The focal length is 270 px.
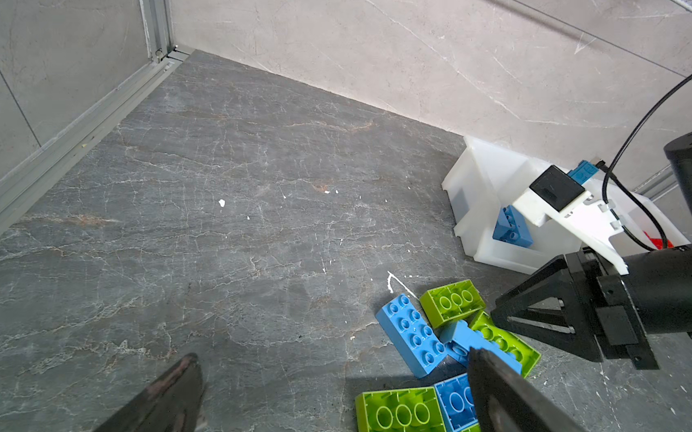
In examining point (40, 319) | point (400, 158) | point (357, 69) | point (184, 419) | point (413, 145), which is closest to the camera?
point (184, 419)

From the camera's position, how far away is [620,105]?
0.61m

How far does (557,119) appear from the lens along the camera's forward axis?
626 mm

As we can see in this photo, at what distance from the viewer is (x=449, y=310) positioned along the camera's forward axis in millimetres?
283

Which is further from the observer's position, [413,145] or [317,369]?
[413,145]

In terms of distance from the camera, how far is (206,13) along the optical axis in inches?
19.04

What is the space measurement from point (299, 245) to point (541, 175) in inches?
9.44

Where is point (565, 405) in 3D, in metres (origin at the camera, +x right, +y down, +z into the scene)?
(0.219, 0.177, 0.280)

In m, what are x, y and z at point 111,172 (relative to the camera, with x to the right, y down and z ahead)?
(-0.249, -0.043, 0.283)

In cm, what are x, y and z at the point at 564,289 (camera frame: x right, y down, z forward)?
(17.9, 5.7, 23.0)

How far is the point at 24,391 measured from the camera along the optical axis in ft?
0.55

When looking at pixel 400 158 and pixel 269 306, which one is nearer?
pixel 269 306

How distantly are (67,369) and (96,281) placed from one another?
6.2cm

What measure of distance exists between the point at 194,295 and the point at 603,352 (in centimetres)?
34.9

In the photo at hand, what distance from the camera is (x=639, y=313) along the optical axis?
21.1 cm

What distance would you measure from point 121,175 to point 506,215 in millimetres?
490

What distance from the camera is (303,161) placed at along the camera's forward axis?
0.39 m

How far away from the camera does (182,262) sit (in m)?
0.25

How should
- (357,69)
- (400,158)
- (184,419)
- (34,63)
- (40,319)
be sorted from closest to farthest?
(184,419) → (40,319) → (34,63) → (400,158) → (357,69)

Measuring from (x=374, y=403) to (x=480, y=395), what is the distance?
163mm

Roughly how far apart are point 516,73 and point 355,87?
1.060 feet

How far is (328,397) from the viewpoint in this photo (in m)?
0.22
